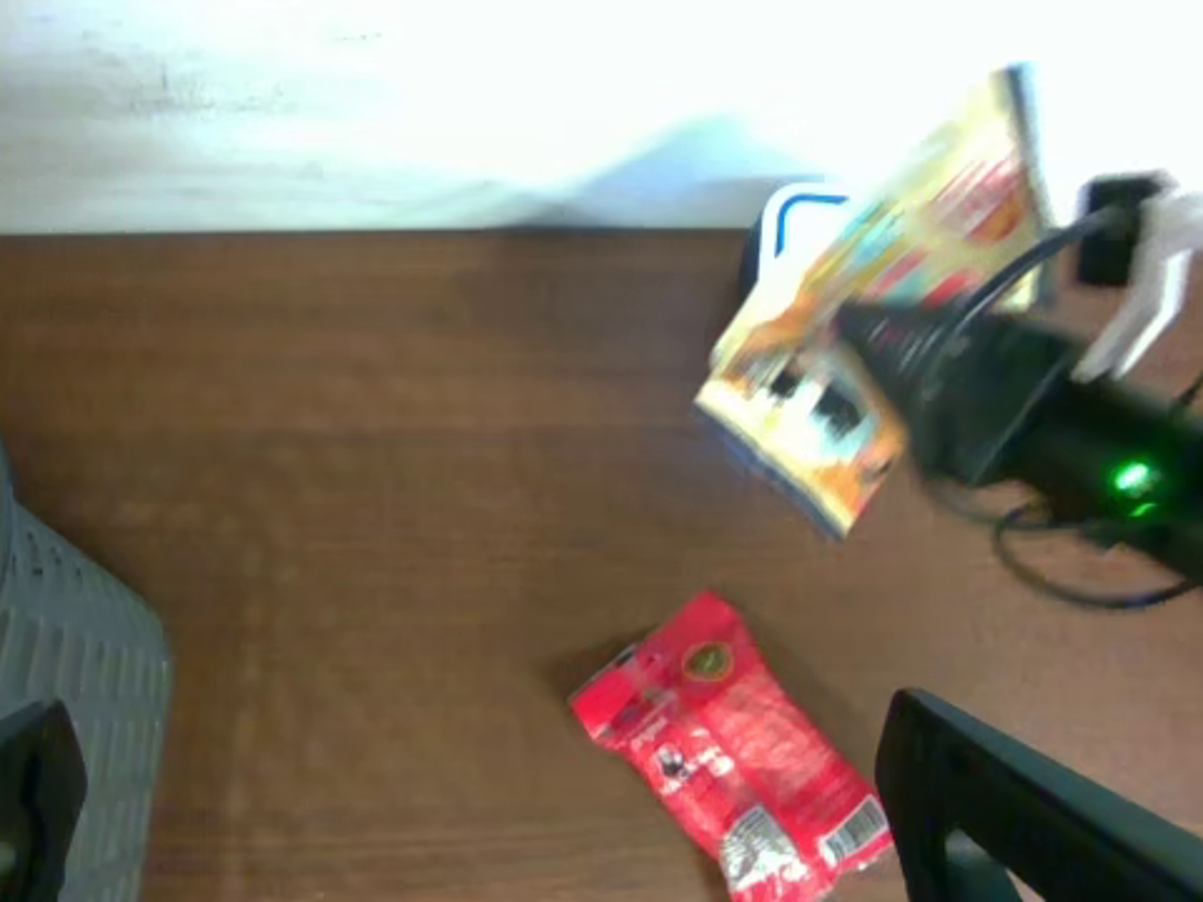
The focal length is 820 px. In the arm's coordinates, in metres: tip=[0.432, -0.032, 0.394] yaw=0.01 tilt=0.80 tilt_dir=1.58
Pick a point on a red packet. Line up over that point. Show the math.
Red packet: at (687, 710)
Spot straight below the gripper: (484, 746)
Offset right in the image ≈ 0.114 m
Offset up in the image ≈ 0.020 m
Image right, in the arm's axes = (cos(yaw), sin(yaw)) = (cos(0.01), sin(0.01)) = (1.000, 0.010)
Image up, in the arm's axes = (-sin(yaw), cos(yaw)) = (-0.010, 1.000)
Move = offset right × image right + offset up × image up = 0.114 × (1.000, 0.010) + 0.020 × (-0.010, 1.000) = (0.114, 0.021) m
New position = tip + move = (0.432, -0.032) + (0.114, 0.021) = (0.546, -0.011) m
Length of the move = √(0.114² + 0.021²) = 0.116 m
Lined up before moving (within 0.02 m)? 0.116 ≥ 0.02, so no
